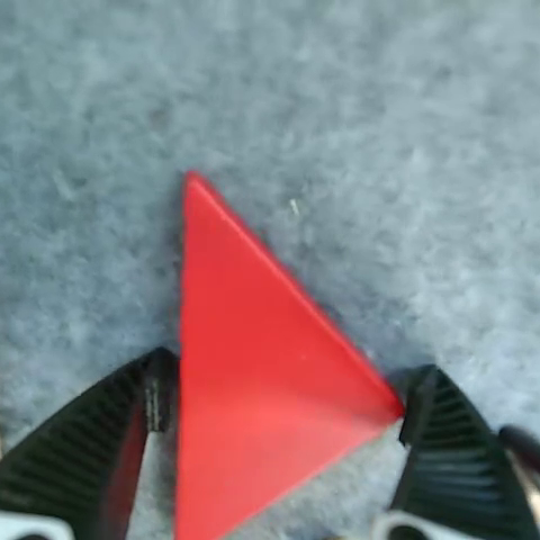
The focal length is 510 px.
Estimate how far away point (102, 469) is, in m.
0.086
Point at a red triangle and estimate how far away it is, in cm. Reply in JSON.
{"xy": [282, 398], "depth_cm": 11.2}
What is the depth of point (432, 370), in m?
0.111
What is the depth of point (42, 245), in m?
0.109
